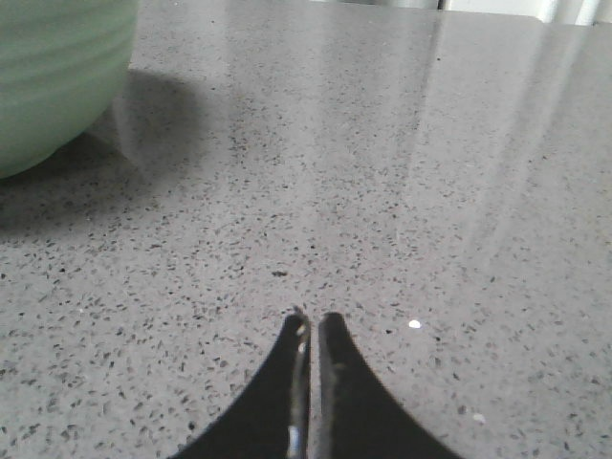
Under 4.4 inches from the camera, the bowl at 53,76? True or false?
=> False
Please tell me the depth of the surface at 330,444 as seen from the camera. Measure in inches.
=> 2.6 inches
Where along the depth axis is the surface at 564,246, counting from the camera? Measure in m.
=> 0.219 meters
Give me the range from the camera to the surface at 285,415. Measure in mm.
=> 73 millimeters
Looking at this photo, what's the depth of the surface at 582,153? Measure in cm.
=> 29.7 centimeters
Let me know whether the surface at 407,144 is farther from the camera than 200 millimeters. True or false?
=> True
